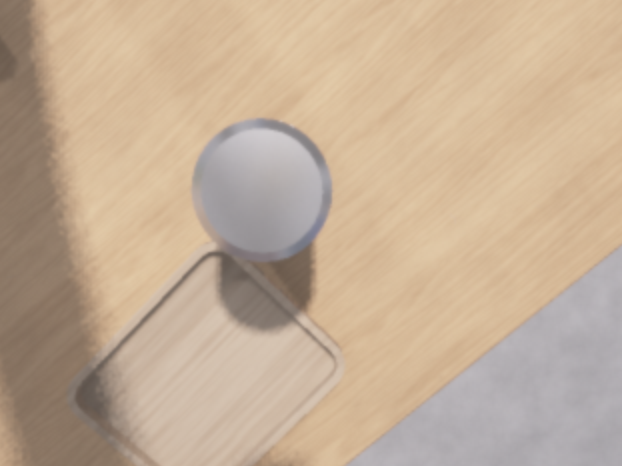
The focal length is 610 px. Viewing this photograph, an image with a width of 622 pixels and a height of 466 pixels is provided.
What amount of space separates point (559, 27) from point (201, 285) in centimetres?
25.2

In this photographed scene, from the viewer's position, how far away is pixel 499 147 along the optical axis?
1.208 ft

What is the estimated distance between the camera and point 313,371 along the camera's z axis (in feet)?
1.218

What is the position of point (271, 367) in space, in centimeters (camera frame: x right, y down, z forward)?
(-2.5, 8.3, 37.0)

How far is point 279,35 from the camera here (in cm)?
35.7

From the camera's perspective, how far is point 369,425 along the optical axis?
0.379 meters

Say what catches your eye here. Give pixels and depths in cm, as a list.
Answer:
- tray (207, 377): 36.8 cm
- can (261, 191): 23.0 cm

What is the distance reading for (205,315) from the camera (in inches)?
14.36

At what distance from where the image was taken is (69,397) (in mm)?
355

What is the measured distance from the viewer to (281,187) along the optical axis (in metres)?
0.230

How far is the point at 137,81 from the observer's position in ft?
1.164

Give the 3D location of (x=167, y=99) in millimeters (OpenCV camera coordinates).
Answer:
(-81, -73, 356)
